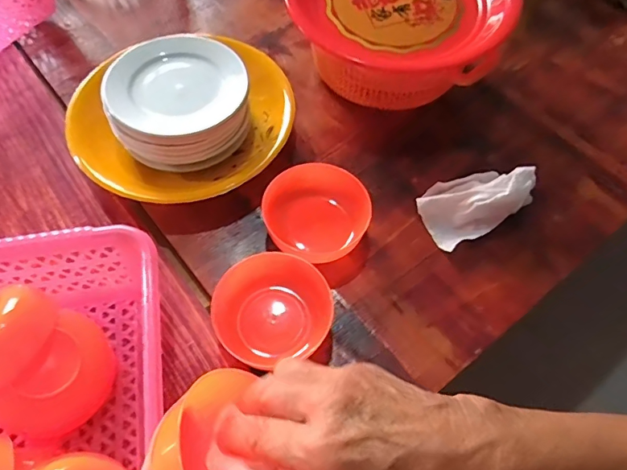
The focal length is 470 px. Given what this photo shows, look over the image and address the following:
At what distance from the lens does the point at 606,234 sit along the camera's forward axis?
0.499m

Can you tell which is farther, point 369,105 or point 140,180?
point 369,105

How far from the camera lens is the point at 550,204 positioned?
0.505 m

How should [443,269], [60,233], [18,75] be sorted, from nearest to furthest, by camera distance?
[60,233]
[443,269]
[18,75]

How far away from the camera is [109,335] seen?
0.424 meters

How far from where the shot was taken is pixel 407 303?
1.478ft

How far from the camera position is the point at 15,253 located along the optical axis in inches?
15.31

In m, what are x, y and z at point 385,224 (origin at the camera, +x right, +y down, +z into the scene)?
(0.075, -0.011, 0.496)

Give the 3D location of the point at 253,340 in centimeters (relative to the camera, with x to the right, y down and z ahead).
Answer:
(-5.4, 9.5, 41.7)

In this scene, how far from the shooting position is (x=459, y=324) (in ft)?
1.456

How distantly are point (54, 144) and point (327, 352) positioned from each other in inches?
15.26

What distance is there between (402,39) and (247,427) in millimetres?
448

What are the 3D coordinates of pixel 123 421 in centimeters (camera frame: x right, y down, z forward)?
(-16.1, 15.8, 38.7)

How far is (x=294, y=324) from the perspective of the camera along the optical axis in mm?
426

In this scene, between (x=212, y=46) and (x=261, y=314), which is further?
(x=212, y=46)

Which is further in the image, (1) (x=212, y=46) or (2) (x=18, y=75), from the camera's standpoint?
(2) (x=18, y=75)

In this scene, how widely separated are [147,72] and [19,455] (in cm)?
37.3

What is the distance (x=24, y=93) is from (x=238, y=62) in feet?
0.935

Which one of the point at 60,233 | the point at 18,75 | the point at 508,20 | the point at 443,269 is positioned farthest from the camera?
the point at 18,75

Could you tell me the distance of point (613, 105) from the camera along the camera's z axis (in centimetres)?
57.8

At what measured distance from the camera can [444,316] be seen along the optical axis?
447 millimetres

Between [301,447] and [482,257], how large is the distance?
32.2 cm

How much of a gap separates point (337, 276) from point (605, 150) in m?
0.350
